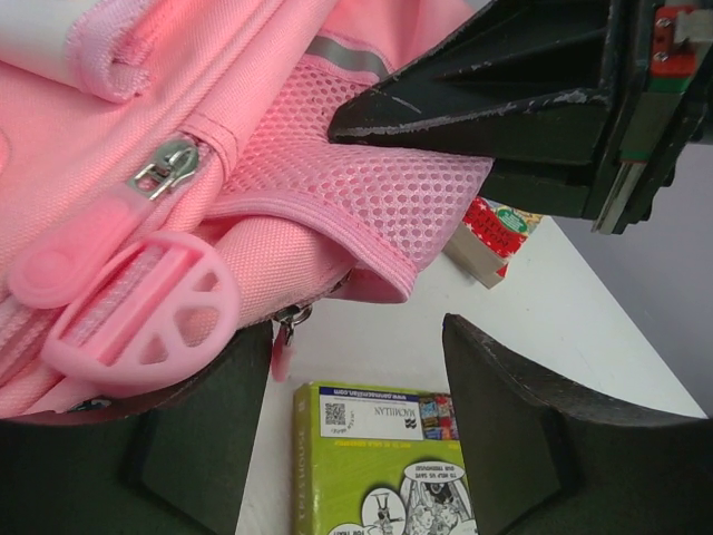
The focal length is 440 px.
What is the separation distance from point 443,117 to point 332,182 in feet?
0.12

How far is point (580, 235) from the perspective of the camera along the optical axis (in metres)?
0.56

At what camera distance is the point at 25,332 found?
88mm

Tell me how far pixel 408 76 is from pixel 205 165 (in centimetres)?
6.8

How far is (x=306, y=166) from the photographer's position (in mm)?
115

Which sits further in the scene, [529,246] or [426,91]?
[529,246]

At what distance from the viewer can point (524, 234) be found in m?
0.41

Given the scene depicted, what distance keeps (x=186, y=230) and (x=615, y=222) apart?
133 millimetres

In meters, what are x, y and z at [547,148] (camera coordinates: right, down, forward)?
(0.050, -0.034, 0.116)

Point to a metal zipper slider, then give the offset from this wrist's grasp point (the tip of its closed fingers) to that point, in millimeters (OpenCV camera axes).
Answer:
(167,167), offset (-42, -42, -50)

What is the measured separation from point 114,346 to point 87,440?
39 mm

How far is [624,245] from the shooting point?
21.18 inches

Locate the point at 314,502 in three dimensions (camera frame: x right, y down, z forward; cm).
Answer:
(-2.2, 11.2, 21.4)

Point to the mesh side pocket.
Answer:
[379,201]

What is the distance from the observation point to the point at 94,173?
9.7 cm

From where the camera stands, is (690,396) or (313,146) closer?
(313,146)

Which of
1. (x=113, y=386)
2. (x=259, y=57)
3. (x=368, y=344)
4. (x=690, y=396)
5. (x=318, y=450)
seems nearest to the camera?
(x=113, y=386)

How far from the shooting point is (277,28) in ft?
0.39

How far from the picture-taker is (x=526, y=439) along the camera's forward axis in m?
0.07
